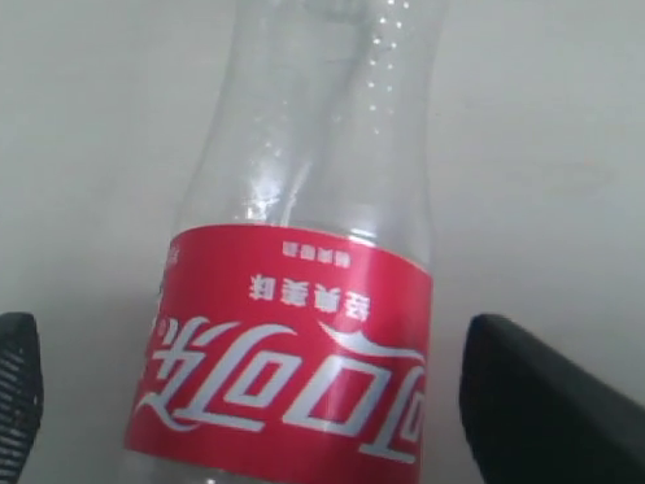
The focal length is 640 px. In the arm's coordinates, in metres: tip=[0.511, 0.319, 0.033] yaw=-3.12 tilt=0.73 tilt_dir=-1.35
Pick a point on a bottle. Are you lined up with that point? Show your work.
Bottle: at (291, 378)
Spot straight below the gripper: (258, 361)
Gap right in the picture: about 0.006 m
Gap up in the picture: about -0.003 m
Picture right, in the arm's axes = (cos(yaw), sin(yaw)) = (cos(-3.12), sin(-3.12)) = (-1.000, -0.022)
Picture up, in the arm's axes = (-sin(yaw), cos(yaw)) = (0.022, -1.000)
Move = gap right * picture right + gap up * picture up = 0.006 * (-1.000, -0.022) + (-0.003) * (0.022, -1.000) = (-0.006, 0.003) m
Goal = tip + move = (0.511, 0.319) + (-0.006, 0.003) = (0.505, 0.322) m
Distance to move = sqrt((-0.006)^2 + 0.003^2) = 0.007 m
Lined up (within 0.02 m)? 0.007 < 0.02, so yes
